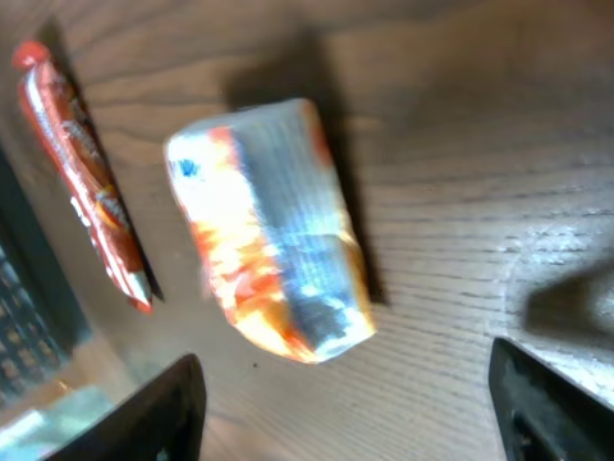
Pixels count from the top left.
Prompt: Give me the range from the camera to the surface at x=486, y=255. A rough figure will do. Write numbers in words.
Response: Four inches

Prompt: Give me the range from the camera to the surface at x=259, y=224. A rough figure will do. Write numbers in words.
Response: Four inches

Prompt: Give me the range from the camera to the surface at x=35, y=86. A rough figure will do. Write numbers in words.
Response: Nine inches

Prompt: Give me the range from the camera to the surface at x=314, y=197. A rough figure will do. Write numbers in words.
Response: Four inches

Prompt: Give me the range from the camera to the surface at x=536, y=149. A rough figure will do. Write numbers in words.
Response: Three inches

Prompt: Give me the range from the camera to the surface at x=537, y=161. A rough figure will do. Write numbers in words.
Response: Three inches

